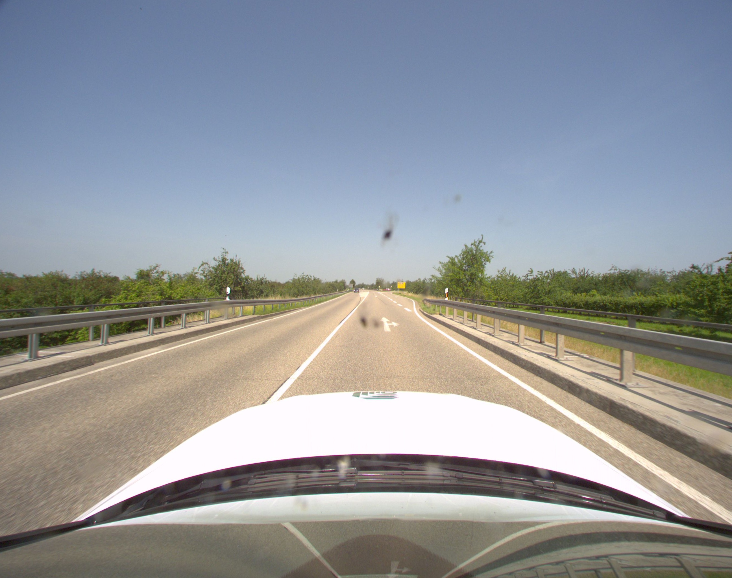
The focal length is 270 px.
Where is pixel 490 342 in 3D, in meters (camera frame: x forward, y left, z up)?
(6.70, -2.92, -1.34)

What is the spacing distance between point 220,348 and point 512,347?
693 centimetres

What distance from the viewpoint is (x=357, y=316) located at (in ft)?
46.0

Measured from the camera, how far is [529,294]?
37641mm

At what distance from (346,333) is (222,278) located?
2326 cm

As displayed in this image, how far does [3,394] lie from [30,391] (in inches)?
9.8

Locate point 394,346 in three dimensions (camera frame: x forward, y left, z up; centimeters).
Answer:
(697, -61, -149)

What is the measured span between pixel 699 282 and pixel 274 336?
99.6ft

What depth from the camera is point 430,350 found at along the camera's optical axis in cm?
657

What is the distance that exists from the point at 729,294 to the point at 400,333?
962 inches

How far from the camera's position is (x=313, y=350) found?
654 centimetres

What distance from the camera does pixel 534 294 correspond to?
124ft

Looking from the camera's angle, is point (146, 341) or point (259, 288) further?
point (259, 288)

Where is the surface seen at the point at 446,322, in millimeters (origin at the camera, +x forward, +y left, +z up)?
(10665, -2932, -1334)

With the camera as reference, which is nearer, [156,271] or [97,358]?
[97,358]

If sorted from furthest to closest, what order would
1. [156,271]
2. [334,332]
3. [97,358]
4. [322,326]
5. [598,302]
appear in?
[598,302], [156,271], [322,326], [334,332], [97,358]

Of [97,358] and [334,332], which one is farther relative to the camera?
[334,332]

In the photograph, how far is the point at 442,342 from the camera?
7.47 meters

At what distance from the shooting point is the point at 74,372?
4.99 m

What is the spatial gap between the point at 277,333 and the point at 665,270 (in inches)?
3056

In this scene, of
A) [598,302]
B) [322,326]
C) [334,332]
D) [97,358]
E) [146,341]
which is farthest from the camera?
[598,302]

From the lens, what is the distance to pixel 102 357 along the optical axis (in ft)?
18.8

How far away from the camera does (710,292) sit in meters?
18.9
